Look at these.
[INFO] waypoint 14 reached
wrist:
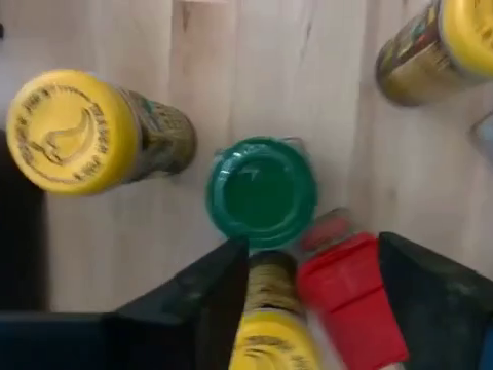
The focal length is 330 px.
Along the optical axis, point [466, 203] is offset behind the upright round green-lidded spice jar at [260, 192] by 9.3 cm.
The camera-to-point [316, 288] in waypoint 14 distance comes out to 16.5 cm.
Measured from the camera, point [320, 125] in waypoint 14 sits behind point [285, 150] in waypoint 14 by 9.9 cm.
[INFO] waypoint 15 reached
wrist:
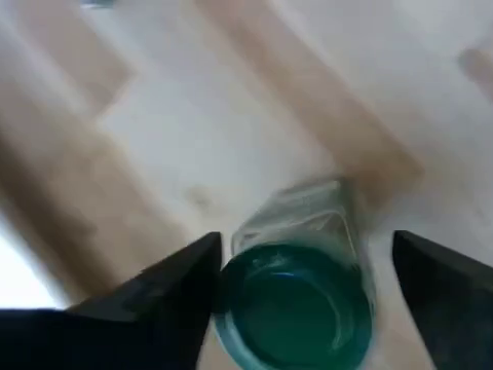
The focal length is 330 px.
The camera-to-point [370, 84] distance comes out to 16.9 cm.
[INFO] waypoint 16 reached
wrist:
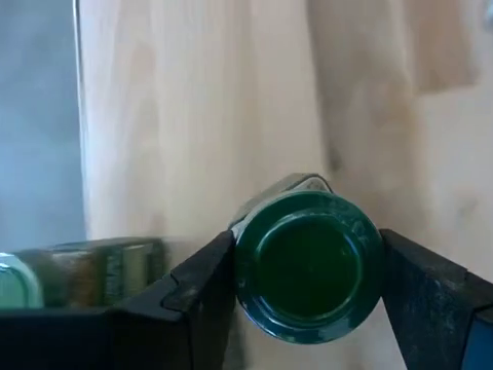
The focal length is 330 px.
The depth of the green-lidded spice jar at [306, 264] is 8.8 cm.
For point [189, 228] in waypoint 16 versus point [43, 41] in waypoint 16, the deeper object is point [43, 41] in waypoint 16.
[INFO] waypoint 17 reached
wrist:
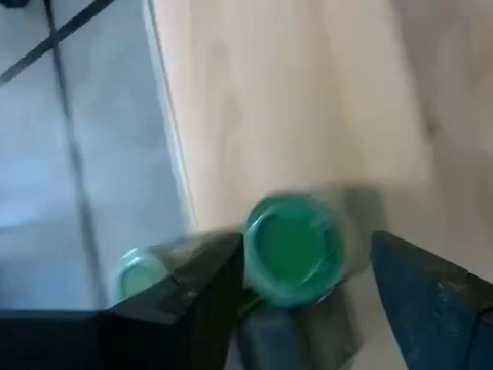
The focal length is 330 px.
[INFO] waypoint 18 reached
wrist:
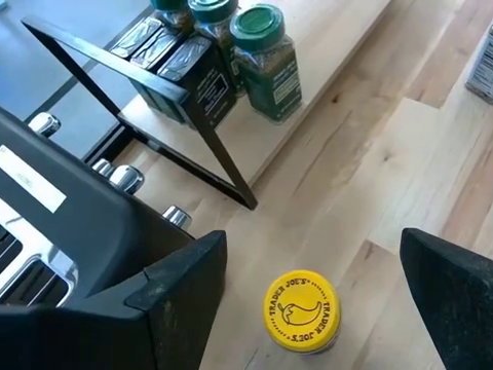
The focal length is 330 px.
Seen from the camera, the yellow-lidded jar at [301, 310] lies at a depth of 20.6 cm.
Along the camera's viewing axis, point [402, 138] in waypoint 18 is 36.1 cm out.
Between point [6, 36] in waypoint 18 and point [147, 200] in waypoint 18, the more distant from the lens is point [6, 36] in waypoint 18.
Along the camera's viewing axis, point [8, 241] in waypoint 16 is 155.4 cm out.
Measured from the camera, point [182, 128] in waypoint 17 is 29.9 cm away.
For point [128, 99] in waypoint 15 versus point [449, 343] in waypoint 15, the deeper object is point [128, 99] in waypoint 15.
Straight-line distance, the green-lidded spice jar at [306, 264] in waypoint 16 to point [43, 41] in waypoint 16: 188.0 cm.
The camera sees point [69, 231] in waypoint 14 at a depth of 26.2 cm.
